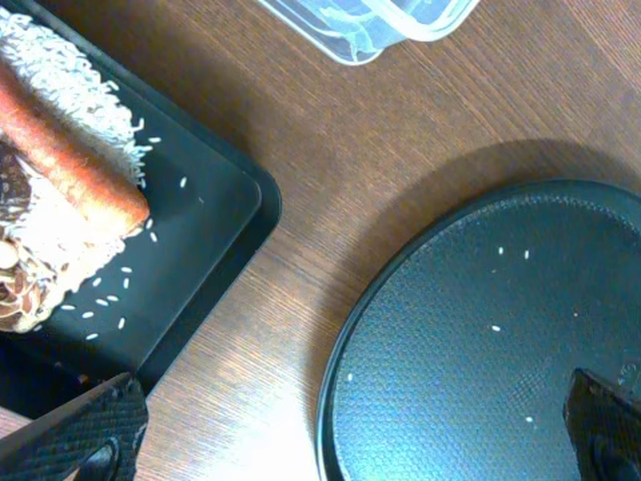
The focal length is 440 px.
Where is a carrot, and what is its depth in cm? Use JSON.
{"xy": [46, 127], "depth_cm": 22.0}
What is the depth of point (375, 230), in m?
0.307
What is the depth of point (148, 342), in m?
0.283
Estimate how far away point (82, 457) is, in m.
0.074
